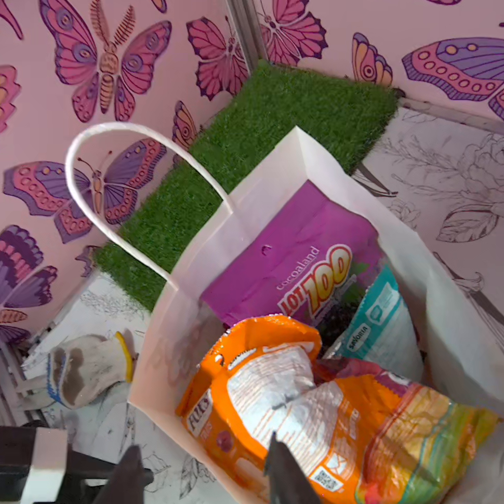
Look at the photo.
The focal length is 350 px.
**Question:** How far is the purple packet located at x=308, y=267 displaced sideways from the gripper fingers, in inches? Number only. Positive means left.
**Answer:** -2.8

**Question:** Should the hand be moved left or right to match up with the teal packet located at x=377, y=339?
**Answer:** right

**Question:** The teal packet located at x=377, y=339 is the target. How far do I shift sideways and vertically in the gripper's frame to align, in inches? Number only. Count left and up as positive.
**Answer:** -4.6, -2.3

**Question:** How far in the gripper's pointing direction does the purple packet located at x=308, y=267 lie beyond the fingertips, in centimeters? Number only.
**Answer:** 16.1

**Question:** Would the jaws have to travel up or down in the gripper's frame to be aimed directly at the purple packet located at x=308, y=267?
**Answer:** down

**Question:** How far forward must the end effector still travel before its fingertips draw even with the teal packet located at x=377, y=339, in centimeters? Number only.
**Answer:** 13.0

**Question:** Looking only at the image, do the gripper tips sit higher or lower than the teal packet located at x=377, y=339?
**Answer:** lower

